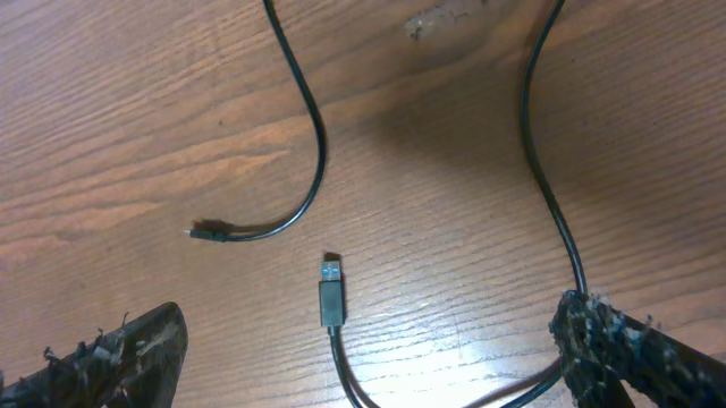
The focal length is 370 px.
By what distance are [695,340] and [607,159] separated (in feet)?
0.333

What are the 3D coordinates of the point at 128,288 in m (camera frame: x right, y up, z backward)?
(-0.170, -0.064, -0.269)

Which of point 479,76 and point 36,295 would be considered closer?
point 479,76

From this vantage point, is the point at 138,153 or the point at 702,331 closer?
the point at 702,331

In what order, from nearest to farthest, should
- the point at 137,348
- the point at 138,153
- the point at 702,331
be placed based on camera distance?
the point at 137,348 < the point at 702,331 < the point at 138,153

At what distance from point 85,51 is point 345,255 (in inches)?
10.48

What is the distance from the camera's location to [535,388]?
0.201 meters

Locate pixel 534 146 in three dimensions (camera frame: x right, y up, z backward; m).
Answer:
(0.100, 0.032, -0.209)

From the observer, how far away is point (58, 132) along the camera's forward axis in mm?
293

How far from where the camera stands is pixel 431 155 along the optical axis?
8.74 inches

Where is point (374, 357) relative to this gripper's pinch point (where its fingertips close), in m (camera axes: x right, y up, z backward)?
(0.010, -0.060, -0.129)

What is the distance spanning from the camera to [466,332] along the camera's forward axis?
21.2cm

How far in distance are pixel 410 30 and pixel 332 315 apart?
183mm

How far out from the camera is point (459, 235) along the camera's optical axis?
8.50 inches

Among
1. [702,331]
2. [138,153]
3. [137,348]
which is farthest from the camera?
[138,153]

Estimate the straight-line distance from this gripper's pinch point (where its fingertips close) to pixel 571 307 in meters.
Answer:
0.052

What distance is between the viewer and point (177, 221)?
0.262 metres

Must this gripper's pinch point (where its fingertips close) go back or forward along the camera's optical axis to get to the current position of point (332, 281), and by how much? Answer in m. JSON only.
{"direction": "forward", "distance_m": 0.132}

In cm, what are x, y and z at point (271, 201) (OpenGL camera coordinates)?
(-5.8, 0.1, -24.5)

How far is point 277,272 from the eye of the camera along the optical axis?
0.794 feet

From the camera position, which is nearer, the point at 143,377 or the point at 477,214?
the point at 143,377

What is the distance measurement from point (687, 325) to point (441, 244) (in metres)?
0.129

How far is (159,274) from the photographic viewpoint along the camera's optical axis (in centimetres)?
26.4

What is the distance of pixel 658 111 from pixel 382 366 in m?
0.210

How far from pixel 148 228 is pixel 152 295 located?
49 mm

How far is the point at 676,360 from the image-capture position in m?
0.061

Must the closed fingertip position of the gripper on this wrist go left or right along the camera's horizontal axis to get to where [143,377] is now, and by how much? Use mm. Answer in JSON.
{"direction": "left", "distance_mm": 48}
